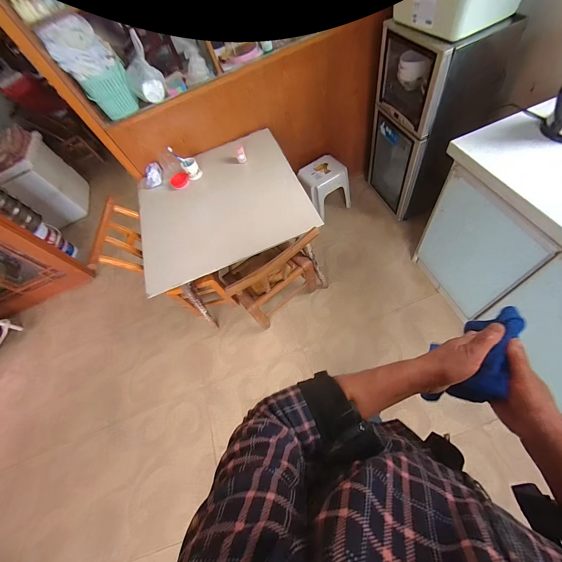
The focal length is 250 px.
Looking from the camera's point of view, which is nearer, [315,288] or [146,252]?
[146,252]

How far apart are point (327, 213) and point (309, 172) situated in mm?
305

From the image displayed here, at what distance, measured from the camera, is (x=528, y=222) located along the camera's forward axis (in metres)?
0.734

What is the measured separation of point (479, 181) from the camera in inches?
32.68

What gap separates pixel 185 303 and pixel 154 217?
487mm

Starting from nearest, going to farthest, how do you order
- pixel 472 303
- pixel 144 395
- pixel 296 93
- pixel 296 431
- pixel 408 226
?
pixel 296 431 → pixel 472 303 → pixel 296 93 → pixel 144 395 → pixel 408 226

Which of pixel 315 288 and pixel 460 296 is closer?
pixel 460 296

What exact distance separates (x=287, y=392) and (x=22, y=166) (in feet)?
8.271

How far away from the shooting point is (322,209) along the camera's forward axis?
158.8 centimetres

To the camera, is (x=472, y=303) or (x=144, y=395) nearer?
(x=472, y=303)

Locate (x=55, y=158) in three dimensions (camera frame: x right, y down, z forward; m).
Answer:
(-1.755, -0.953, 1.970)

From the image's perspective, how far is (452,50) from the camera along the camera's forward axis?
847 millimetres

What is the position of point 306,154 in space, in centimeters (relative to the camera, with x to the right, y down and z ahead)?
(16.1, -79.6, 159.0)

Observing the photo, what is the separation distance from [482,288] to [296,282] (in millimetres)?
827

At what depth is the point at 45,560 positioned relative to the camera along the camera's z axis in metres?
1.161

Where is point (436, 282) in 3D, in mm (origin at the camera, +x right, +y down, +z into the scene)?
(835, 7, 1356)

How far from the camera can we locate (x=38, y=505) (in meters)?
1.268

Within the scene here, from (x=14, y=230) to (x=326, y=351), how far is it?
1900 millimetres

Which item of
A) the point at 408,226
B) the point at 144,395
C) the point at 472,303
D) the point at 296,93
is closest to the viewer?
the point at 472,303

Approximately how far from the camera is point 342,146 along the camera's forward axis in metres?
1.602

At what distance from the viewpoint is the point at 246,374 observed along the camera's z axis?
137.2cm

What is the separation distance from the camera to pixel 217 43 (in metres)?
1.122

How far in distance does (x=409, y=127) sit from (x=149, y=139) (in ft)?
4.049
